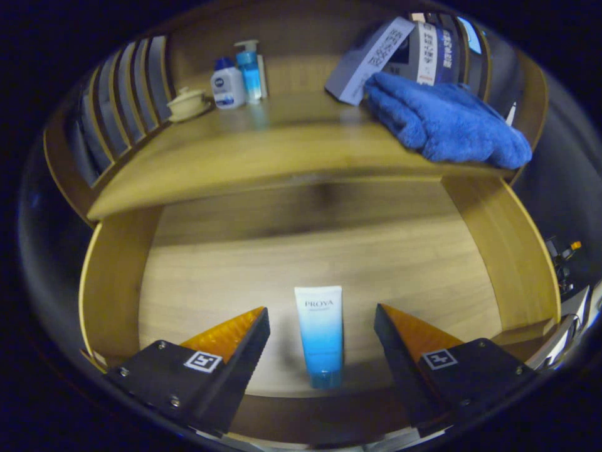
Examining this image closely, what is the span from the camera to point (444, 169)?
148 millimetres

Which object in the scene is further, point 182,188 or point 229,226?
point 229,226

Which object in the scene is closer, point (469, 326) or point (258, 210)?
point (469, 326)

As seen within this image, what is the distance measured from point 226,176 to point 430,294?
0.267m

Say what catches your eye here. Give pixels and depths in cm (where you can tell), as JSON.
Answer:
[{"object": "tube", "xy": [320, 336]}, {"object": "open drawer", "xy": [320, 263], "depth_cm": 24.2}, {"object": "bottles", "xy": [238, 75]}, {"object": "bench", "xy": [269, 157], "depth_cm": 16.7}, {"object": "blue towel", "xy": [445, 122], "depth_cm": 11.6}]

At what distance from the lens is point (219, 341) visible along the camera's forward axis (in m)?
0.093

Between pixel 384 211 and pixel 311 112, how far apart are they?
195 mm

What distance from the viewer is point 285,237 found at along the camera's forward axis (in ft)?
0.878

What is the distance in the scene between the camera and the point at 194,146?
0.204 m

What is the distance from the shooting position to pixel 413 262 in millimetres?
234

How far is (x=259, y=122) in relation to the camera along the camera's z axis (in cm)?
22.8

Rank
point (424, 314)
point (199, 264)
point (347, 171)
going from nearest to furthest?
1. point (347, 171)
2. point (424, 314)
3. point (199, 264)

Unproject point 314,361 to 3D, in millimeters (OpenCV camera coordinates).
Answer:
(8, 145, 152)

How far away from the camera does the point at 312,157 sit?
0.163 m

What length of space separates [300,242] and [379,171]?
0.147m

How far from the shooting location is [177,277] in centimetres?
24.1

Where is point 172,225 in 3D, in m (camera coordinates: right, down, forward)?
(-0.217, -0.003, 0.298)
